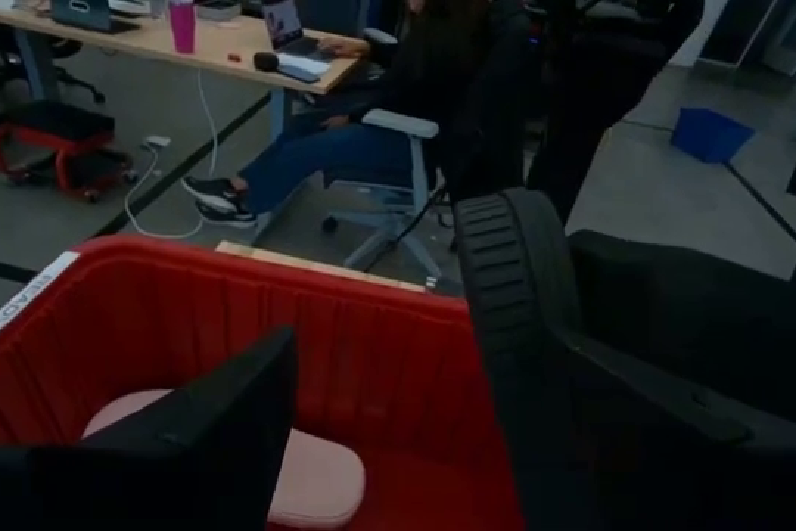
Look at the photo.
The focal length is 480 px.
(1) In the wrist cam, what up/down offset separates the end effector's pointing axis from the black ridged sole at pixel [509, 309]?
Solution: 0.9 cm up.
(2) Looking at the image, is the black ridged sole at pixel [509, 309] situated on the gripper's left or right?
Solution: Right.
